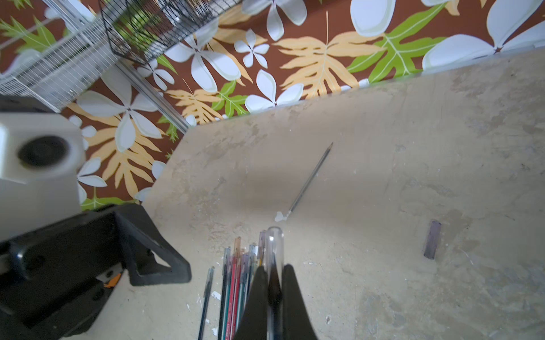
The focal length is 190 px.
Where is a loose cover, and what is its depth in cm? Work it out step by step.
Location: (432, 239)
Opposite edges: (428, 258), (437, 220)
Apparent span = √((437 - 428)² + (258 - 220)²) = 39 px
True span ≈ 4.9 cm
Distance from the camera = focal length × true span / apparent span = 190 × 4.9 / 39 = 23.9 cm
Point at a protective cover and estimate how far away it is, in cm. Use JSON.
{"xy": [274, 244], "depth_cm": 9.0}
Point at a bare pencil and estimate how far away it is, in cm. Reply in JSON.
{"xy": [309, 179], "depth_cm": 39.3}
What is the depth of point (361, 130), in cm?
40.2
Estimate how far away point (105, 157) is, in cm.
64.5
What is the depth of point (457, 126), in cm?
31.6
